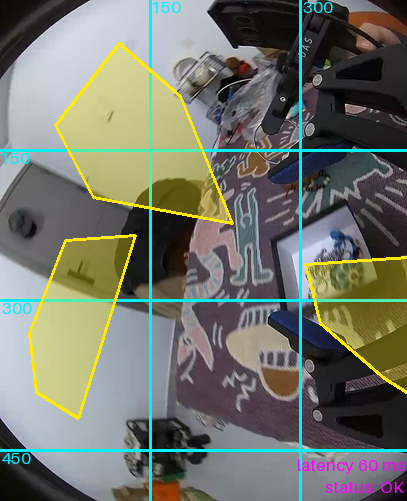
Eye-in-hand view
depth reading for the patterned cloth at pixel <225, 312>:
34.4 cm.
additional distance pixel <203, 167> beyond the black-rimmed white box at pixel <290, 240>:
98.3 cm.
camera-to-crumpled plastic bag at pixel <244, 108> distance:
48.3 cm.
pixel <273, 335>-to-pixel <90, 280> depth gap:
101.1 cm.
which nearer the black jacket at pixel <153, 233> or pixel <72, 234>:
The black jacket at pixel <153, 233>.
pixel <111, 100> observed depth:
73.9 cm.
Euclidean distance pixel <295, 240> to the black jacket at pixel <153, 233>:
51.2 cm.
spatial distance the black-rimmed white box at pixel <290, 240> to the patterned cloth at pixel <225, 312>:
18.1 cm.
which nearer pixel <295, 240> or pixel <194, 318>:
Pixel <295, 240>.
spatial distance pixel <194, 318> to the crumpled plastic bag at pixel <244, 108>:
60.8 cm.
